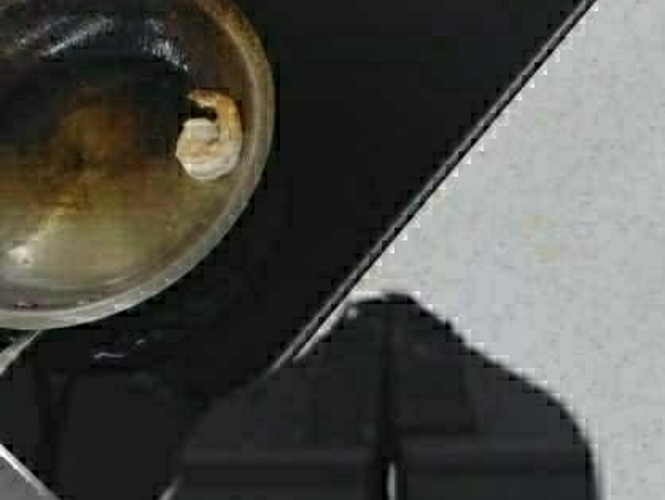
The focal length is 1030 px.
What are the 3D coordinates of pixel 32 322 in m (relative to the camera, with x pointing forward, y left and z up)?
(0.463, 0.132, -0.032)

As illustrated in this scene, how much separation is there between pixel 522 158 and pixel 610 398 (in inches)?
4.63

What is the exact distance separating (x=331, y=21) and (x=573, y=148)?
0.137m

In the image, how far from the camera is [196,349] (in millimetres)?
456

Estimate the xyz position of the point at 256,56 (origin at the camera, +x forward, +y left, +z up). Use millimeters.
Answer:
(485, 35, 91)

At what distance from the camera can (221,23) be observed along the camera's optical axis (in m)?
0.496

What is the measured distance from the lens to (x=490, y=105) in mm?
472

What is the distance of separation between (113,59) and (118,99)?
2.0cm

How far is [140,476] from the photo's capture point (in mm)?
433

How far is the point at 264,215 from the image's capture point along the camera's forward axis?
474 mm

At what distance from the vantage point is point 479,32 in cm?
48.8

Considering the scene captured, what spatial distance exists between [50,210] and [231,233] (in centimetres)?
10.0

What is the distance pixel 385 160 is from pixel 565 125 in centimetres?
8.4

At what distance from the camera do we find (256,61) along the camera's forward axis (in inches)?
19.06

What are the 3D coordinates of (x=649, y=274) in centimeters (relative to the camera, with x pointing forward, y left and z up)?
(42.5, -13.5, -1.0)

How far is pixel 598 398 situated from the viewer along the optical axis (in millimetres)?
408

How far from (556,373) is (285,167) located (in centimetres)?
15.9

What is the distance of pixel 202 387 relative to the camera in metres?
0.449
